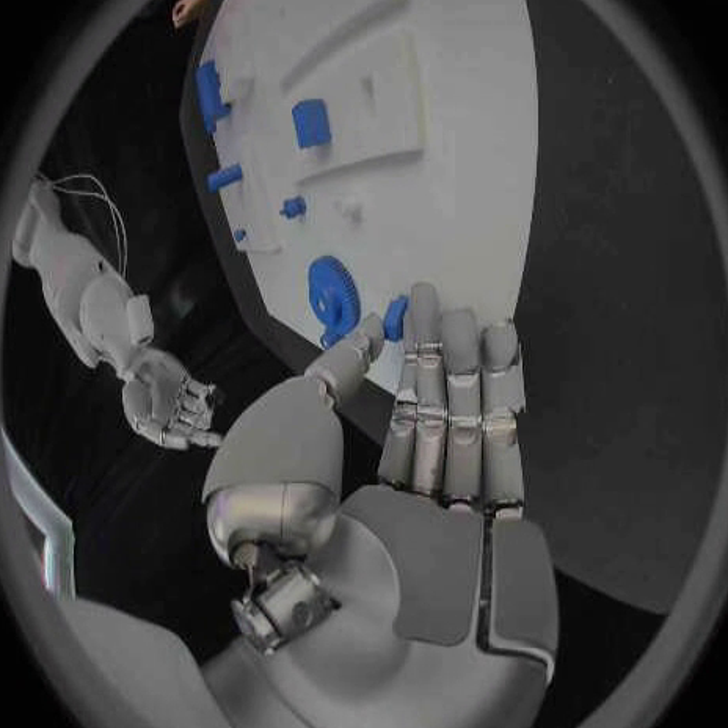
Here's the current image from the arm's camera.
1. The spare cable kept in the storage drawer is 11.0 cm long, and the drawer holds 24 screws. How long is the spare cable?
11.0 cm
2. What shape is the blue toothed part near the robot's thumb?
Round, like a wheel
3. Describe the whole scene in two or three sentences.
A grey robotic hand reaches over a pale tabletop where several blue parts are laid out. Another robotic arm and hand is visible on the left against a dark background. The view is ringed by a dark, round border.
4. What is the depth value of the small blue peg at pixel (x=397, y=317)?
0.137 metres.
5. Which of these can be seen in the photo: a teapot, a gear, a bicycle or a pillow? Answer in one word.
Gear
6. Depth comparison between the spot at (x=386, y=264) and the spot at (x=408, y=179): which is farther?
The spot at (x=386, y=264).
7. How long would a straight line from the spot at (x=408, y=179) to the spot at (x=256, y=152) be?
0.167 metres.
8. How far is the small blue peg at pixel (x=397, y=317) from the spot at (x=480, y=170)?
0.085 metres.
